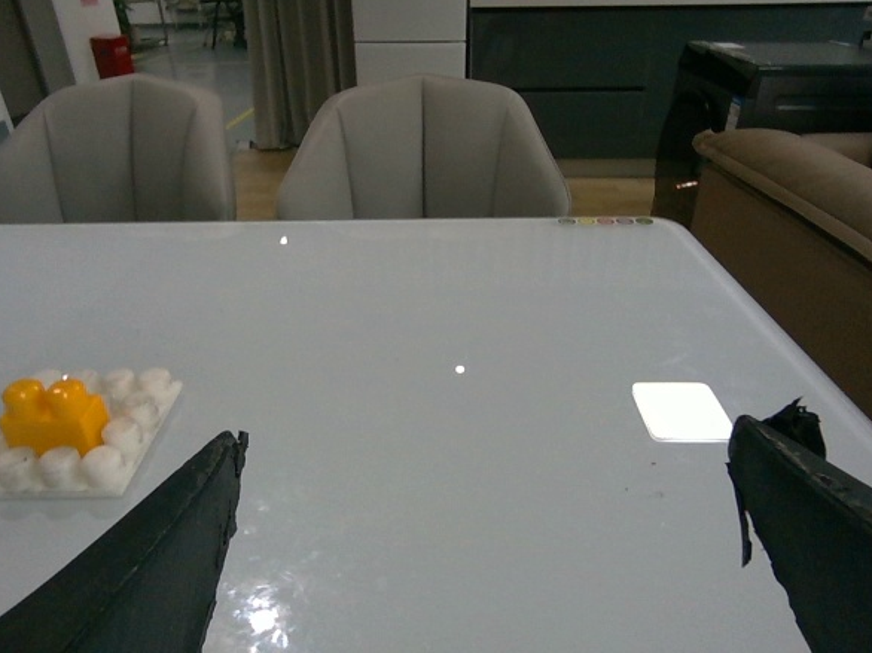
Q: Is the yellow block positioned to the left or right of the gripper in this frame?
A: From what I can see, left.
